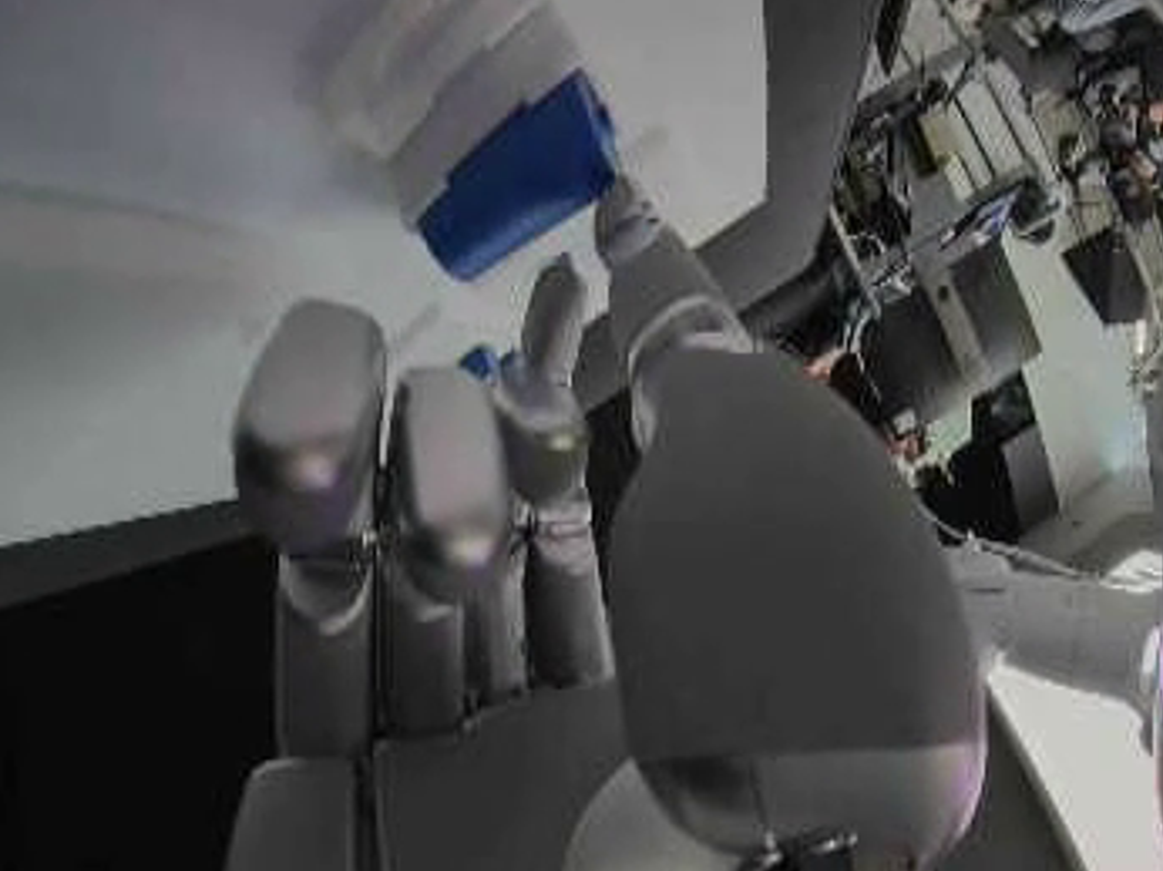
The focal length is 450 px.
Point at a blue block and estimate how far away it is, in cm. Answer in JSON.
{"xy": [549, 159], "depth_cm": 11.7}
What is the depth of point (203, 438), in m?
0.182
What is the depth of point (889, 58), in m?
0.739
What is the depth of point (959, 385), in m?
0.996
